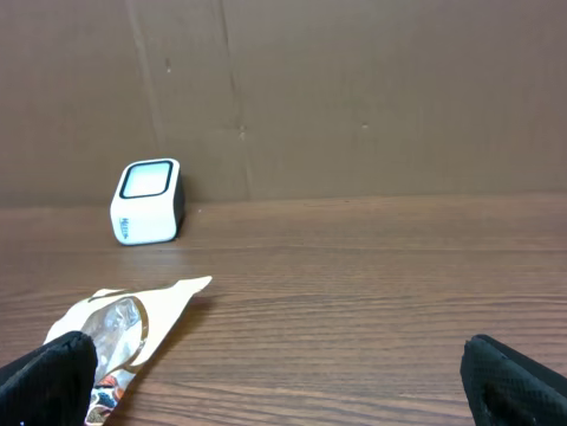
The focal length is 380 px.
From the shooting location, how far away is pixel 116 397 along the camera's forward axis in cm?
27.2

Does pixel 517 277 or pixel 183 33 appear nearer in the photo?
pixel 517 277

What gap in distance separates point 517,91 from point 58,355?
599 millimetres

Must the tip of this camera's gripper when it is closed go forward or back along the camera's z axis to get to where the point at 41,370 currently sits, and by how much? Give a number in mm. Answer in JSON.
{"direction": "back", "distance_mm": 20}

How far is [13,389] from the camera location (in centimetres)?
6.7

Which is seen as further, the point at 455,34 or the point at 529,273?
the point at 455,34

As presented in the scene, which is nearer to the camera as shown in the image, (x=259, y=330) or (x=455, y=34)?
(x=259, y=330)

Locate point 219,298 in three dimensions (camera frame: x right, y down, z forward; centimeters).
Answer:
(-7.0, 9.3, 41.6)

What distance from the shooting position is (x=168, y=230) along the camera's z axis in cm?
53.5

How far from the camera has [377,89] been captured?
1.781 ft

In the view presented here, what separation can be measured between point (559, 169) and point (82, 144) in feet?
2.49

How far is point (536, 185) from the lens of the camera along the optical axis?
1.847 feet

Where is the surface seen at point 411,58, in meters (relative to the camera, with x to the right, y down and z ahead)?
(0.174, -0.210, 0.519)

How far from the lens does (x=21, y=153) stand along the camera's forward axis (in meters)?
0.69

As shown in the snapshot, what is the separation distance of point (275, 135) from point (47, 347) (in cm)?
53.8

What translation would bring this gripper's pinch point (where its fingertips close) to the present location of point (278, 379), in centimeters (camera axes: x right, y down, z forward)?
(-0.4, 10.1, 21.7)

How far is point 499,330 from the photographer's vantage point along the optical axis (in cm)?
33.4

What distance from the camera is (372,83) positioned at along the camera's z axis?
0.54 m

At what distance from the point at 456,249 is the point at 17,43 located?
0.72m

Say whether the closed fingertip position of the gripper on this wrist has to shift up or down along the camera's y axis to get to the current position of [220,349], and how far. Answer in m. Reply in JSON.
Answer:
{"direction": "down", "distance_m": 0.090}

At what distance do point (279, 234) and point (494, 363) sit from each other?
0.45 m

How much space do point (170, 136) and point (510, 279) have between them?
51.8cm

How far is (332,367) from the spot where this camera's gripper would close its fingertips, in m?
0.24

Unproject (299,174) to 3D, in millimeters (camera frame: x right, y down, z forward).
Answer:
(25, -62, 618)

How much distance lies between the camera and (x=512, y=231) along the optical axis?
479 mm

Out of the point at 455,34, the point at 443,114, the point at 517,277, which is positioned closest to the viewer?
the point at 517,277

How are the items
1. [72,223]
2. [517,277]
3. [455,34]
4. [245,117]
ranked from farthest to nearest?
[72,223], [245,117], [455,34], [517,277]
